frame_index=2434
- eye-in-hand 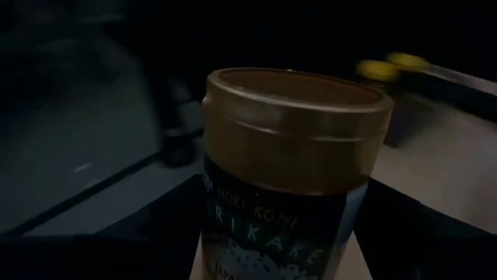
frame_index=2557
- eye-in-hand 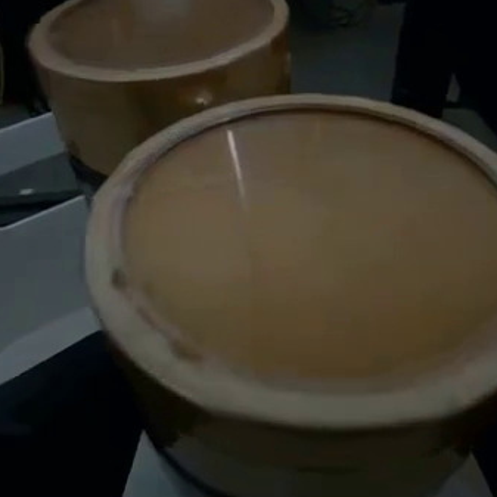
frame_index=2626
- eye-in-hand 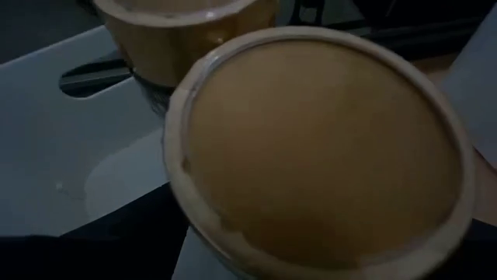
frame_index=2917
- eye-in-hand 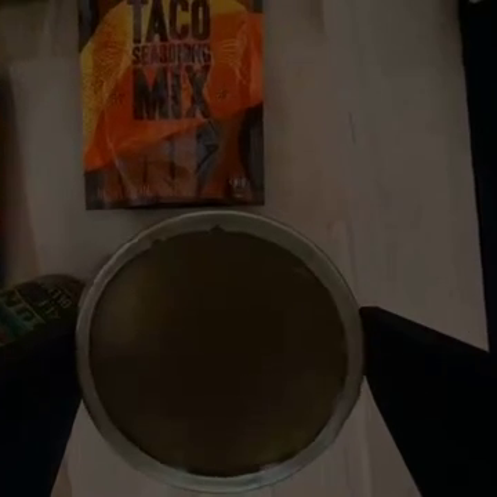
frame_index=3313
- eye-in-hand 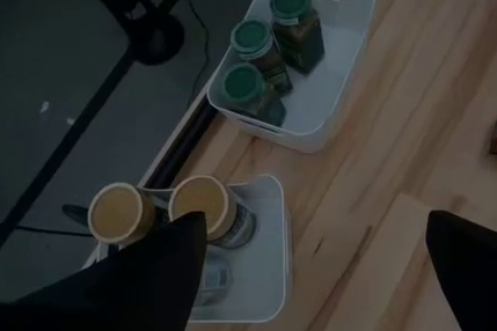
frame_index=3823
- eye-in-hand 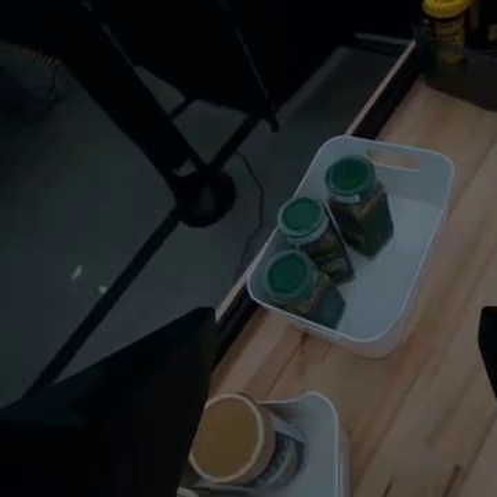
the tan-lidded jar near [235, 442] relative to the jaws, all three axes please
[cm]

left 6.3, down 16.8, forward 14.3

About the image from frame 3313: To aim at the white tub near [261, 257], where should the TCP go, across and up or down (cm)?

left 3.9, down 18.0

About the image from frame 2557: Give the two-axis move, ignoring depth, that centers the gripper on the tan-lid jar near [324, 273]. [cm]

right 0.2, up 2.4

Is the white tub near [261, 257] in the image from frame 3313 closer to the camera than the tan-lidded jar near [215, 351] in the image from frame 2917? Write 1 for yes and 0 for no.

0

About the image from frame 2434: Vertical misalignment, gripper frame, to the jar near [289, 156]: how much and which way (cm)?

up 3.0

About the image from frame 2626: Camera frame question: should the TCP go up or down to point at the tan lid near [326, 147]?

up

